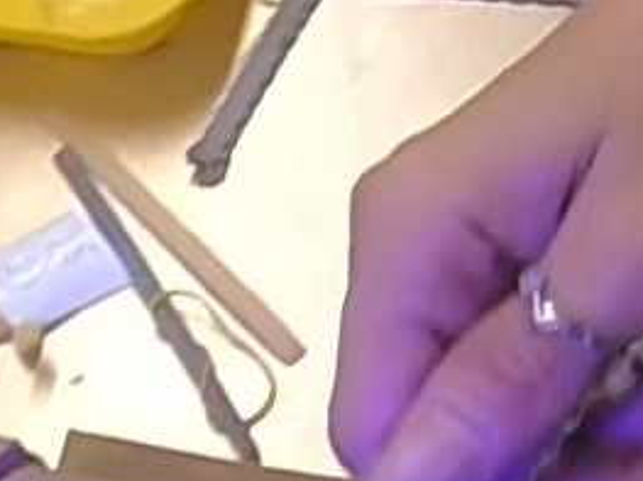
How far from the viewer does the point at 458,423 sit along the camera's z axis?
0.234 meters

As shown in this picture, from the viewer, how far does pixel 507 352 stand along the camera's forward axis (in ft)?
0.771

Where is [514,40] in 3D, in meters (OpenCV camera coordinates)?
(0.068, -0.071, 0.516)

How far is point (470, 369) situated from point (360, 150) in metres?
0.266

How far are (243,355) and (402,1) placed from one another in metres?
0.151

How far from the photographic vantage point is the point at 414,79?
20.28 inches

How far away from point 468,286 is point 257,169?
253 mm

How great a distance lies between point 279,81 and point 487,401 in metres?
0.292

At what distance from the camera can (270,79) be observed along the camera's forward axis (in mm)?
511

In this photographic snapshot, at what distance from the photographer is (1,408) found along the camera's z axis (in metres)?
0.454

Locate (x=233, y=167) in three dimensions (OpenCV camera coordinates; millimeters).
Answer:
(-30, -25, 492)

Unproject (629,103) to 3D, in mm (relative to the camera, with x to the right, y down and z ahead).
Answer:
(51, -23, 241)

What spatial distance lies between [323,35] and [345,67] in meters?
0.015

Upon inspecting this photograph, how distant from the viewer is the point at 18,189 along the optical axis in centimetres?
49.7

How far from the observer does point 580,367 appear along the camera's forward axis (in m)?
0.233

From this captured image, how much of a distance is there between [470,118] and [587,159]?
0.024 m

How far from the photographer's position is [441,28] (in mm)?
522

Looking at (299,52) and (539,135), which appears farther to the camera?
(299,52)

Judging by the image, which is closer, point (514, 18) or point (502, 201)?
point (502, 201)

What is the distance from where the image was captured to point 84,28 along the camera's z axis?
0.479 metres
